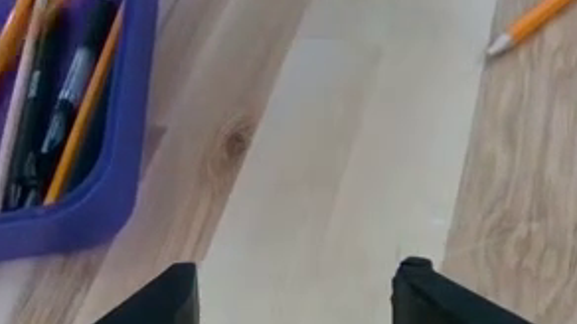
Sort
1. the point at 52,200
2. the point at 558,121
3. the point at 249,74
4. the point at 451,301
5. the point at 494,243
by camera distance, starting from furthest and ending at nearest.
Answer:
the point at 249,74 → the point at 52,200 → the point at 558,121 → the point at 494,243 → the point at 451,301

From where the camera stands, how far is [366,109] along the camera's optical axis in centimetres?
27.2

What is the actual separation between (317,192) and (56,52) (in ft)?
0.580

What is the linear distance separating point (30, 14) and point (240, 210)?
0.195 metres

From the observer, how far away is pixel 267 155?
271 millimetres

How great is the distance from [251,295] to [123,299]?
53 millimetres

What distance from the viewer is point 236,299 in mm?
236

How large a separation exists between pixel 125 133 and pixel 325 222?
0.091m

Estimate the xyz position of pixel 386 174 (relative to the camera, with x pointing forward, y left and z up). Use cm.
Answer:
(25.2, -3.7, -0.5)

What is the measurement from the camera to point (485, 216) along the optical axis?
0.232 m

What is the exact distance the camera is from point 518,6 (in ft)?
0.935

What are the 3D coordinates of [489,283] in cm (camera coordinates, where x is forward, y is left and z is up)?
(21.7, -6.7, -4.1)

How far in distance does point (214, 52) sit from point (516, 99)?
0.464ft

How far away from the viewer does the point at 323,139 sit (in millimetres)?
269

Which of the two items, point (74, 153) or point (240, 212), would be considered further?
point (74, 153)

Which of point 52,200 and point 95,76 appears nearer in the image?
point 52,200

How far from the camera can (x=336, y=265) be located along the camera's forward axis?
0.234 metres

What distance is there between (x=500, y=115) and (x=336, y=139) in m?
0.064

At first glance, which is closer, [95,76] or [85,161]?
[85,161]

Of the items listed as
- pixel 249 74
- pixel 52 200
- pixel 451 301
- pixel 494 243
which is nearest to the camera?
pixel 451 301

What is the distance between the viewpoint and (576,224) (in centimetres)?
22.3

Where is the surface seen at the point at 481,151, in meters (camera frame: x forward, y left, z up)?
(0.248, -0.072, 0.004)

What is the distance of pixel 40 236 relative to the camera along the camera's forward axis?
25.1 cm
